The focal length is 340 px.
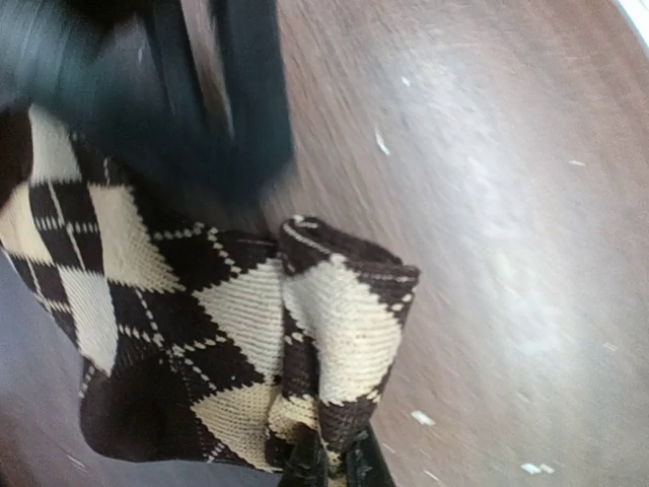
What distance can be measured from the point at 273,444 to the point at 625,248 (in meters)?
0.135

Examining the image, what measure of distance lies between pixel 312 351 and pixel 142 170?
84 millimetres

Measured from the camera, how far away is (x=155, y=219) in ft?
0.342

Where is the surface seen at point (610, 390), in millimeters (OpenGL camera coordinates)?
(102, -50, -90)

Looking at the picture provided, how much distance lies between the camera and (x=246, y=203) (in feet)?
0.335

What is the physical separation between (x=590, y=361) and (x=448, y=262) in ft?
0.214

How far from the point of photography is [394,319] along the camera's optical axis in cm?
7.1

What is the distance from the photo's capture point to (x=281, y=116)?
10.0cm

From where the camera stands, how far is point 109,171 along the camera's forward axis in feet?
0.348

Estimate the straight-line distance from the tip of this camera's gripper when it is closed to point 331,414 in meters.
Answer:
0.021

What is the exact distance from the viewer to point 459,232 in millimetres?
96

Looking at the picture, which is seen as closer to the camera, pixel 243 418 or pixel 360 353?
pixel 360 353

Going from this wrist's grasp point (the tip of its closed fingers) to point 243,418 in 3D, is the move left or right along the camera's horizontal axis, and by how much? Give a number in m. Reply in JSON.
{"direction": "left", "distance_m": 0.029}

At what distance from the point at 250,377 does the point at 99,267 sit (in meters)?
0.070

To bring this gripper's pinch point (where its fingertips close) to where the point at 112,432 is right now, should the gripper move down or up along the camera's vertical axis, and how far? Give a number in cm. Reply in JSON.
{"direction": "down", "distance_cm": 2.0}

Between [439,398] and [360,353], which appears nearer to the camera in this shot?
[360,353]

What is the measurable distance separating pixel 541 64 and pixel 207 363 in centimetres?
15.1

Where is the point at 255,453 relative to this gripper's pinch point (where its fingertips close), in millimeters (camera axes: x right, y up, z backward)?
(-27, -12, -4)

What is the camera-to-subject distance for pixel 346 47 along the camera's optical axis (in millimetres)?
98

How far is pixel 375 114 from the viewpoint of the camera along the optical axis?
0.098 metres

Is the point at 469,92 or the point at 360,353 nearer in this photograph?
the point at 360,353

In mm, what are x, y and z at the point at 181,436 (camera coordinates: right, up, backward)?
(-55, -66, -103)

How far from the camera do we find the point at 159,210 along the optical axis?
0.343ft

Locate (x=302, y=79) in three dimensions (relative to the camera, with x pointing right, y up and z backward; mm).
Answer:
(-10, 56, -100)

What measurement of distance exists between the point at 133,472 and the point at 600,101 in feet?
0.774
